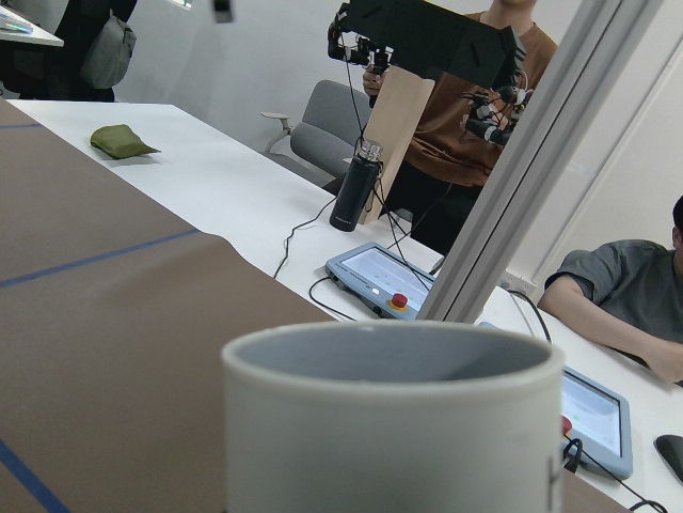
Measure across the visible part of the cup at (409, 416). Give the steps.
Physical size ≈ 7.7 cm
Opposite edges: (225, 416), (560, 416)
Apparent size = 560 − 225 = 335 px
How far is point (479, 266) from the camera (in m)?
0.543
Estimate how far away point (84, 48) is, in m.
2.226
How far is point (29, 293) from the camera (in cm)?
53.0
